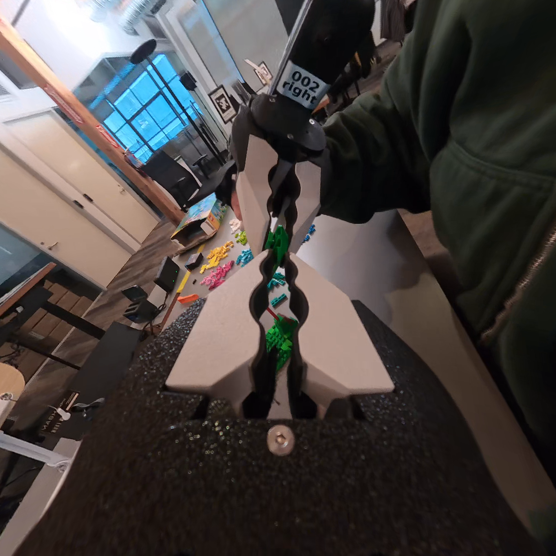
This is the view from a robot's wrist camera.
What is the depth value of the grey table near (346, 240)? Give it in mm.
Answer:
around 448mm
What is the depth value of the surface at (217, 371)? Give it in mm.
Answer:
around 68mm
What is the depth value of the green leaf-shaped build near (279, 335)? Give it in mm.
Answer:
around 363mm
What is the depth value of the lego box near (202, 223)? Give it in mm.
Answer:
around 826mm
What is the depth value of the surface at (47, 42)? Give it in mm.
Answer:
around 3373mm
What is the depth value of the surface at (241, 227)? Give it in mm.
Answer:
around 693mm
